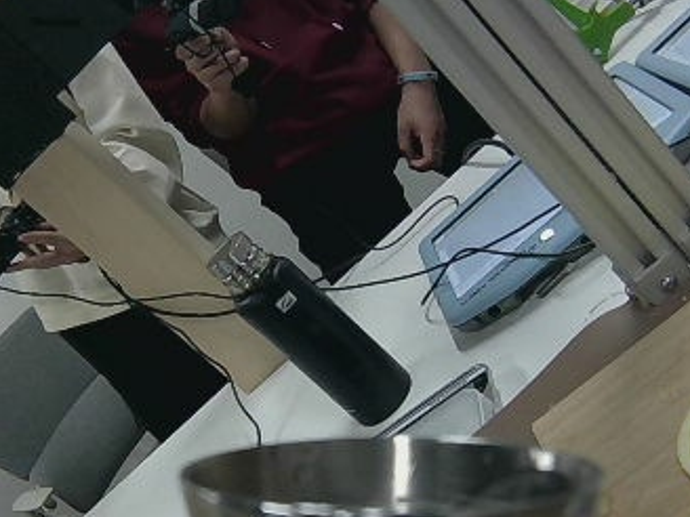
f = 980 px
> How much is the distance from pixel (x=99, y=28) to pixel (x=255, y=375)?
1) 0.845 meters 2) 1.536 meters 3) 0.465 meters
3)
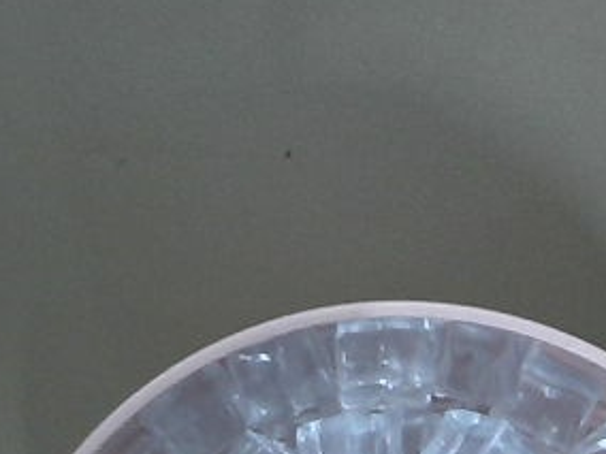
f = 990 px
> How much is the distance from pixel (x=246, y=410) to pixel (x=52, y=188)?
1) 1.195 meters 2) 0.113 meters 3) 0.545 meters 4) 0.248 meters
2)
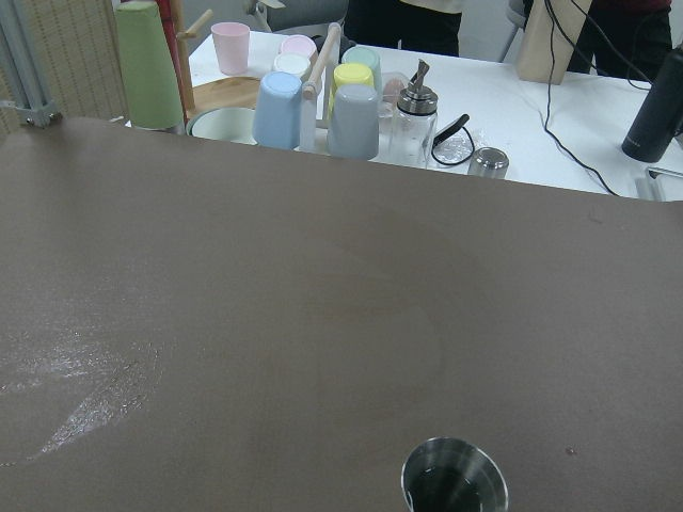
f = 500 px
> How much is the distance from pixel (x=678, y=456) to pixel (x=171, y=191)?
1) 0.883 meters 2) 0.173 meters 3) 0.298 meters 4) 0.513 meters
4)
